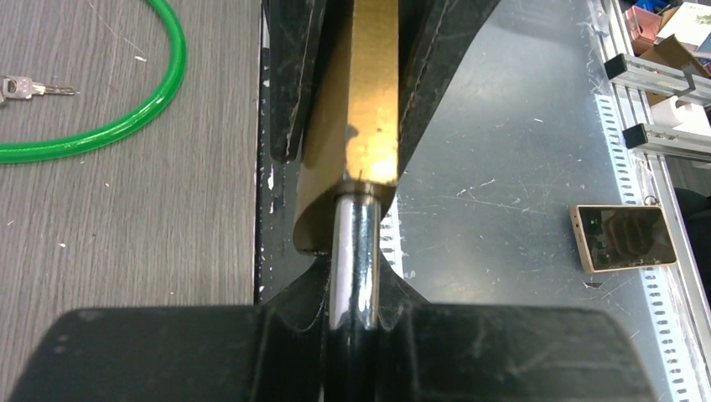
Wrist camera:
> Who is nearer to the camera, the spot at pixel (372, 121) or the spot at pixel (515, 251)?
The spot at pixel (372, 121).
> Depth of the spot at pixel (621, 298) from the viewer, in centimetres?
42.2 cm.
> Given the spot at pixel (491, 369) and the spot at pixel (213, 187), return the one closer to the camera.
The spot at pixel (491, 369).
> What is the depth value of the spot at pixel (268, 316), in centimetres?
4.0 cm.
